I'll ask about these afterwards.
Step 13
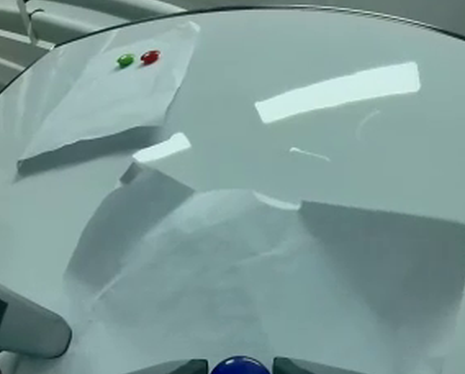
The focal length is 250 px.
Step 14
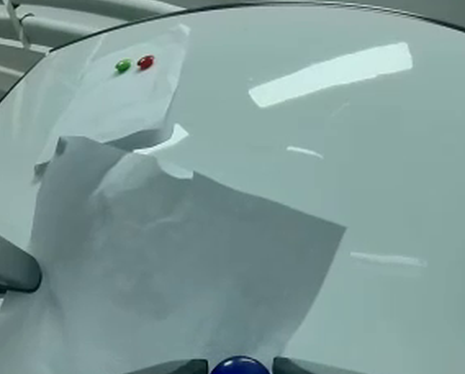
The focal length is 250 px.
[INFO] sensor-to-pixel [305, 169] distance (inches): 7.7
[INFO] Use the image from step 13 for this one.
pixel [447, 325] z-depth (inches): 3.4
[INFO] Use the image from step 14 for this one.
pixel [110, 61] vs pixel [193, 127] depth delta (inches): 7.2
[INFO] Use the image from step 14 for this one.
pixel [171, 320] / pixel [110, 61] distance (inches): 18.9
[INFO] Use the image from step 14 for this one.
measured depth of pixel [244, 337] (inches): 5.0
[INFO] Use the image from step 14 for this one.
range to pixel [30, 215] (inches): 9.8
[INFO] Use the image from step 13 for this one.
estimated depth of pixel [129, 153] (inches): 8.4
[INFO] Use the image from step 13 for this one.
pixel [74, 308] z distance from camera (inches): 5.1
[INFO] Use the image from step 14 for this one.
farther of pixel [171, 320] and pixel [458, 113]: pixel [458, 113]
